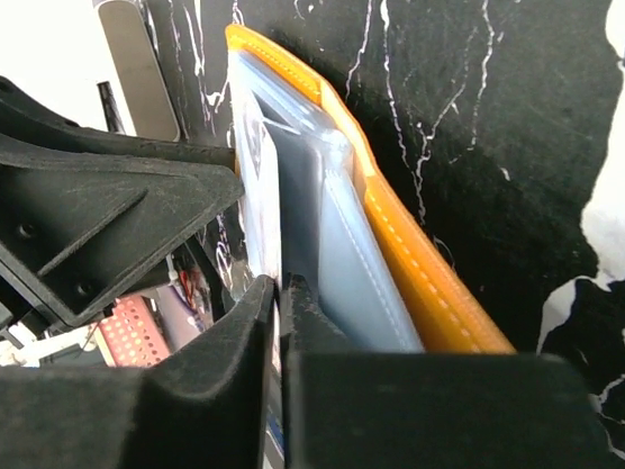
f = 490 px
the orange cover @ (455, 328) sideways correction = Right by 0.034 metres.
